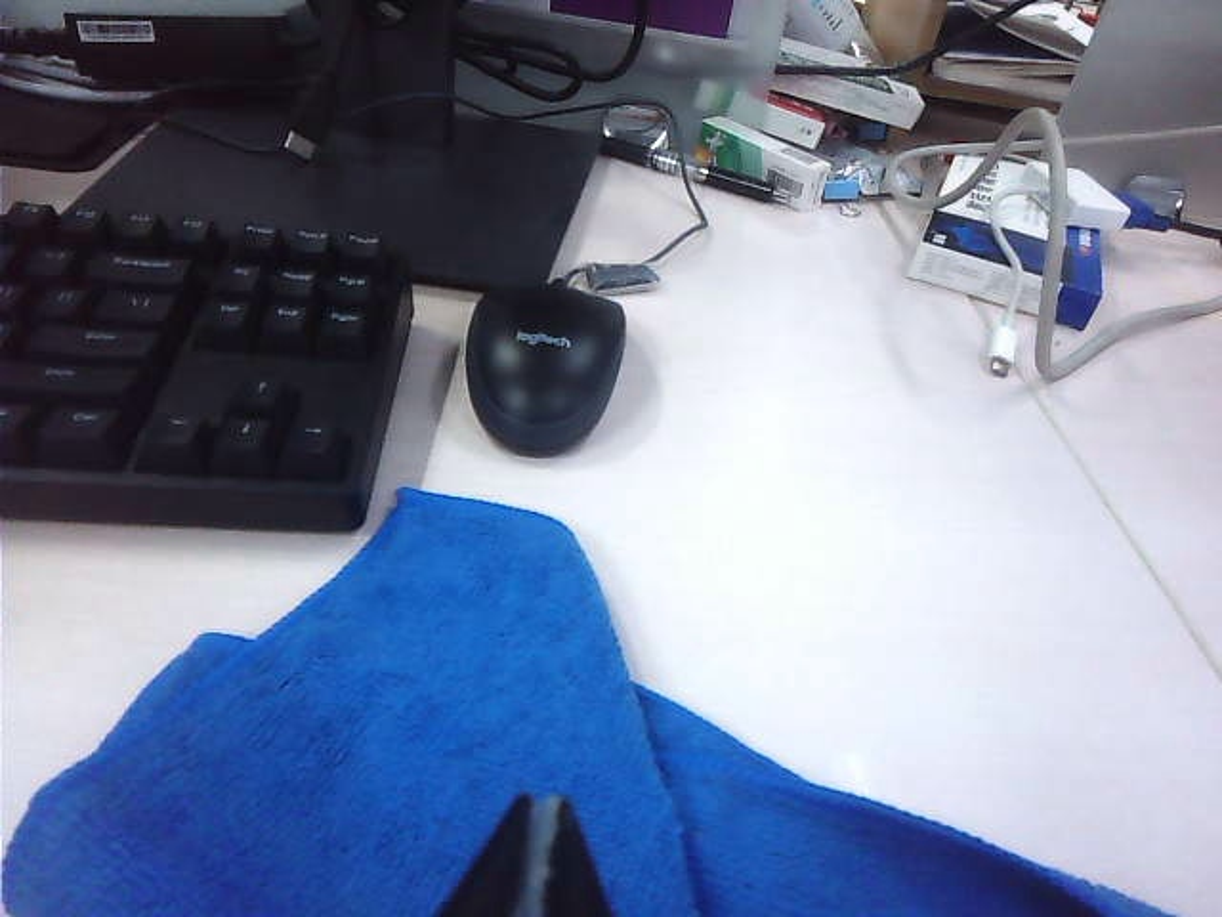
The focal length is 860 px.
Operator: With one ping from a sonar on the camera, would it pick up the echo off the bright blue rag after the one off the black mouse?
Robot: no
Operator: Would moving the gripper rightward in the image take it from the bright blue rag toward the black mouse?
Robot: yes
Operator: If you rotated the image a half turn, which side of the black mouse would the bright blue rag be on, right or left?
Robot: right
